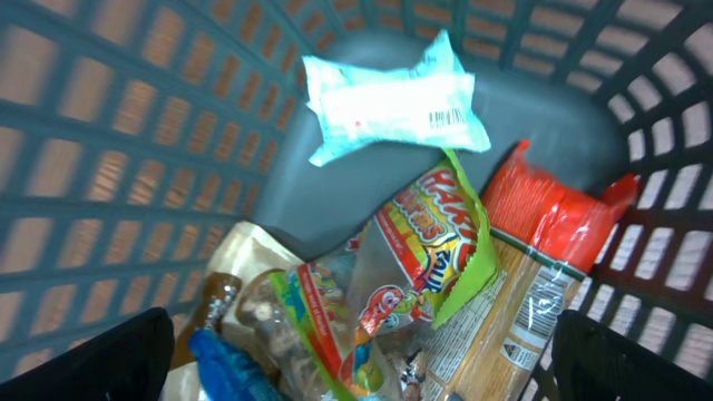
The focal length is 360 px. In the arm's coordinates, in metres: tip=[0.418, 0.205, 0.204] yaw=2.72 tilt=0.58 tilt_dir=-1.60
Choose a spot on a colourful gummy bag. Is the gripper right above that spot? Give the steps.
Colourful gummy bag: pixel (429, 245)
Going straight down, the gripper lands at: (403, 278)
Gap right in the image ≈ 0.014 m
Gap up in the image ≈ 0.018 m
Image right, in the arm's axes = (cos(yaw), sin(yaw)) = (cos(2.72), sin(2.72)) = (-0.912, 0.409)
Image up, in the arm's axes = (-sin(yaw), cos(yaw)) = (-0.409, -0.912)
Move = gap right × image right + gap up × image up = 0.014 × (-0.912, 0.409) + 0.018 × (-0.409, -0.912) = (-0.020, -0.011) m
New position = tip + move = (0.418, 0.205) + (-0.020, -0.011) = (0.398, 0.194) m
Distance to move = √((-0.020)² + (-0.011)²) = 0.023 m
Lined up (within 0.02 m)? 0.023 ≥ 0.02, so no
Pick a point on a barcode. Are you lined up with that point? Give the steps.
Barcode: pixel (448, 117)
Going straight down, the gripper lands at: (403, 278)
Gap right in the image ≈ 0.024 m
Gap up in the image ≈ 0.097 m
Image right, in the arm's axes = (cos(yaw), sin(yaw)) = (cos(2.72), sin(2.72)) = (-0.912, 0.409)
Image up, in the arm's axes = (-sin(yaw), cos(yaw)) = (-0.409, -0.912)
Move = gap right × image right + gap up × image up = 0.024 × (-0.912, 0.409) + 0.097 × (-0.409, -0.912) = (-0.062, -0.079) m
New position = tip + move = (0.418, 0.205) + (-0.062, -0.079) = (0.356, 0.126) m
Distance to move = √((-0.062)² + (-0.079)²) = 0.100 m
Lined up (within 0.02 m)? 0.100 ≥ 0.02, so no
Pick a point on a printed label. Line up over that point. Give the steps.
Printed label: pixel (524, 323)
Going straight down, the gripper lands at: (403, 278)
Gap right in the image ≈ 0.066 m
Gap up in the image ≈ -0.026 m
Image right, in the arm's axes = (cos(yaw), sin(yaw)) = (cos(2.72), sin(2.72)) = (-0.912, 0.409)
Image up, in the arm's axes = (-sin(yaw), cos(yaw)) = (-0.409, -0.912)
Move = gap right × image right + gap up × image up = 0.066 × (-0.912, 0.409) + (-0.026) × (-0.409, -0.912) = (-0.050, 0.051) m
New position = tip + move = (0.418, 0.205) + (-0.050, 0.051) = (0.368, 0.256) m
Distance to move = √((-0.050)² + 0.051²) = 0.071 m
Lined up before moving (within 0.02 m)? 0.071 ≥ 0.02, so no
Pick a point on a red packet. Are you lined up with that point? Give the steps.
Red packet: pixel (557, 212)
Going straight down, the gripper lands at: (403, 278)
Gap right in the image ≈ 0.084 m
Gap up in the image ≈ 0.037 m
Image right, in the arm's axes = (cos(yaw), sin(yaw)) = (cos(2.72), sin(2.72)) = (-0.912, 0.409)
Image up, in the arm's axes = (-sin(yaw), cos(yaw)) = (-0.409, -0.912)
Move = gap right × image right + gap up × image up = 0.084 × (-0.912, 0.409) + 0.037 × (-0.409, -0.912) = (-0.092, 0.001) m
New position = tip + move = (0.418, 0.205) + (-0.092, 0.001) = (0.326, 0.206) m
Distance to move = √((-0.092)² + 0.001²) = 0.092 m
Lined up (within 0.02 m)? 0.092 ≥ 0.02, so no
